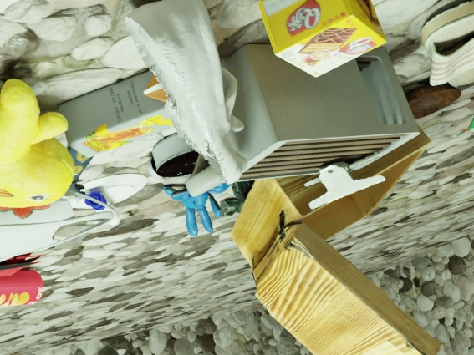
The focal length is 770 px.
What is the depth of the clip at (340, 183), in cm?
94.5
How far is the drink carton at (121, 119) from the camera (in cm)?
83.9
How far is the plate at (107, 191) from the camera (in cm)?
116.7
